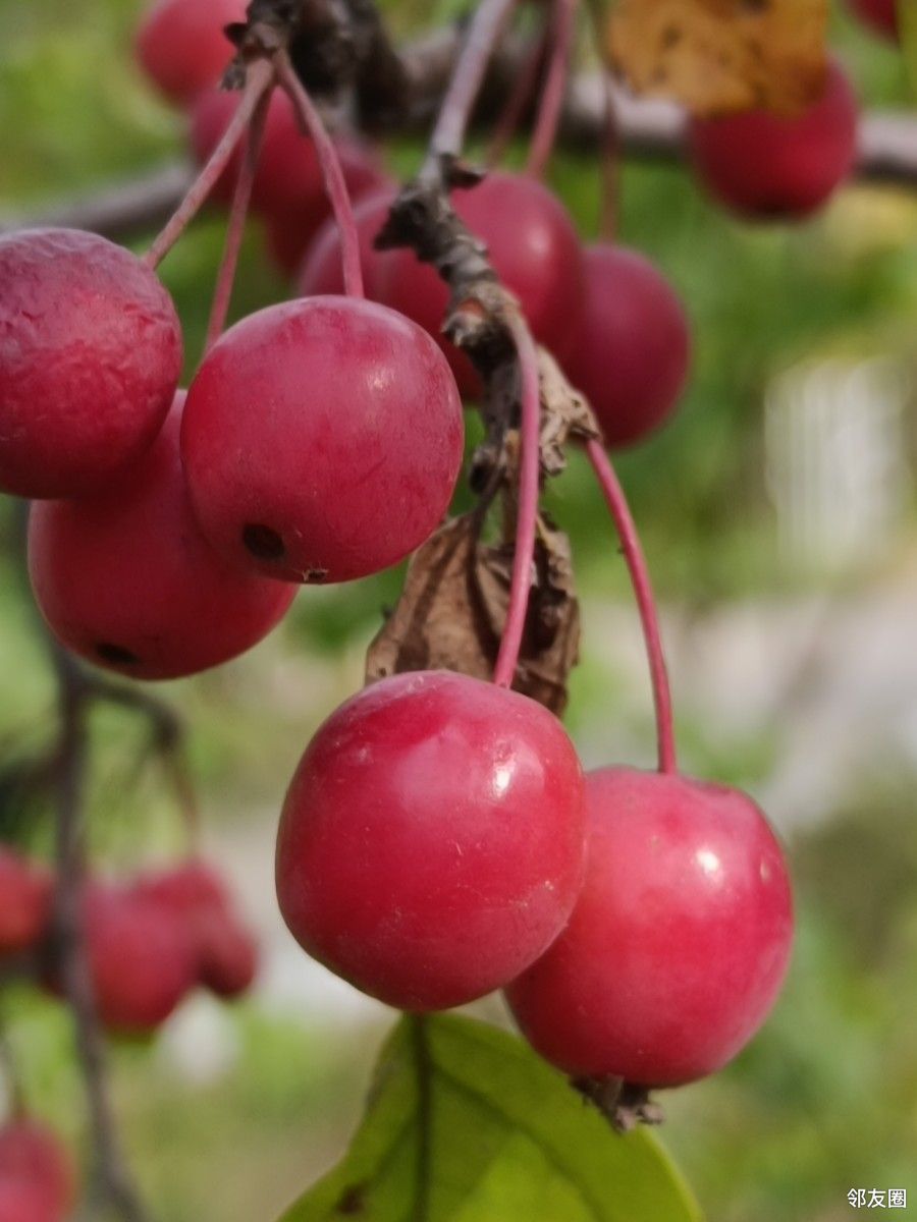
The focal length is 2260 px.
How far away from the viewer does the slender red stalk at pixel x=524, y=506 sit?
Roughly 0.150 meters.
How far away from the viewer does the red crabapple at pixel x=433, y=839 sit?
Roughly 0.138 meters.
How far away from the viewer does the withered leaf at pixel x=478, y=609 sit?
Roughly 0.160 meters.
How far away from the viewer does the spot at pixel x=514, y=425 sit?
Roughly 0.155 meters.
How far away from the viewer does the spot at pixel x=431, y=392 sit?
Roughly 0.138 meters.
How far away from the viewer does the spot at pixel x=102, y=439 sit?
Roughly 0.137 meters.
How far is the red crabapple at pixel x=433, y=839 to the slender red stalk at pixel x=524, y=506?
About 0.025 meters.
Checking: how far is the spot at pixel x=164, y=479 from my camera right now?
Roughly 0.147 meters.
